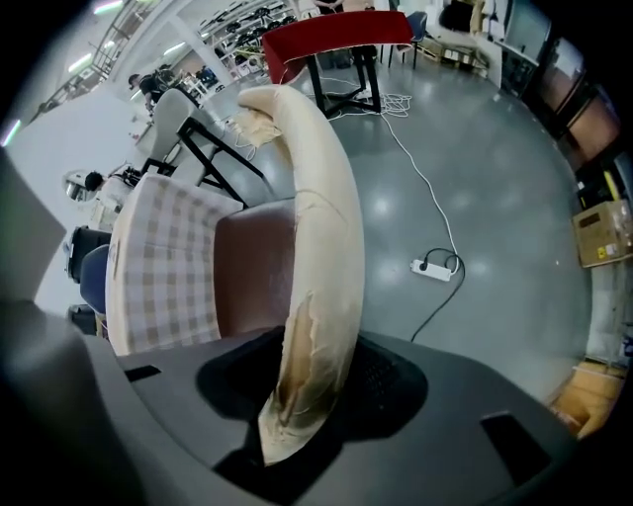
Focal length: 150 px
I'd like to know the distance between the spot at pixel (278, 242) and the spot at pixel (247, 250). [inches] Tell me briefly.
Straight line: 3.9 inches.
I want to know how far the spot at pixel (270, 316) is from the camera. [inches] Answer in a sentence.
It's about 13.6 inches away.
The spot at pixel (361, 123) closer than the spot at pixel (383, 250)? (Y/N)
N
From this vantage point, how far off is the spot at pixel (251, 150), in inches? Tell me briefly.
Somewhere near 42.5 inches.
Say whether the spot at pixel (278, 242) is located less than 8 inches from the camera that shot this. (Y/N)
N
